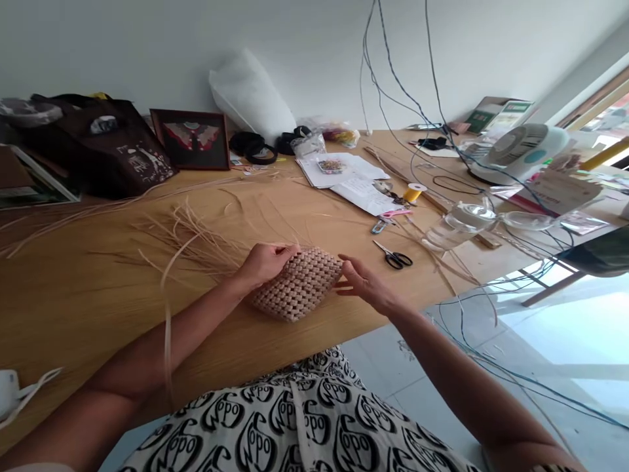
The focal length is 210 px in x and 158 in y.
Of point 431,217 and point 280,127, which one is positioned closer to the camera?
point 431,217

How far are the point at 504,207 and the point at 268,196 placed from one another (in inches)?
34.59

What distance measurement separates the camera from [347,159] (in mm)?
917

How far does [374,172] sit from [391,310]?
745 millimetres

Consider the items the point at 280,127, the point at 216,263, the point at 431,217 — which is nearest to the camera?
the point at 216,263

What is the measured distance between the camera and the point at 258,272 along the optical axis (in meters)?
0.273

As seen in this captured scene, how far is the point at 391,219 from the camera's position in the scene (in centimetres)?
63.8

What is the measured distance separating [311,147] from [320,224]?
1.730 feet

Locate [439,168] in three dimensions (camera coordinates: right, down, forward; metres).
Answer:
(0.581, -0.419, 1.022)

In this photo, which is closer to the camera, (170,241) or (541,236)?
(170,241)

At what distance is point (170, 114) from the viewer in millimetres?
611

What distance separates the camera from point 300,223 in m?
0.568

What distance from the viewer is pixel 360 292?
0.999ft

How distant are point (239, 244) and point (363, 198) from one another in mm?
452

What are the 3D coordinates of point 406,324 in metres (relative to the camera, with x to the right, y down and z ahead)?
(0.122, 0.157, 0.290)

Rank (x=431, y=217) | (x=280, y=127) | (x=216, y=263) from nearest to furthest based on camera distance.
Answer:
(x=216, y=263) → (x=431, y=217) → (x=280, y=127)

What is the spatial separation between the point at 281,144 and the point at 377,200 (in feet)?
1.816

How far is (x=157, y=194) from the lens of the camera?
1.779ft

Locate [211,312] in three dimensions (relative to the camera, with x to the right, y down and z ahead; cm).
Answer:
(-13.2, 12.9, 25.0)

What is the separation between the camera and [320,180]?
2.427 ft

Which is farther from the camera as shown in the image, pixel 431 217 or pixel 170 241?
pixel 431 217

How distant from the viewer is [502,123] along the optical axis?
1.628 meters

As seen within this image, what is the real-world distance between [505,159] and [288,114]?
96.4 cm
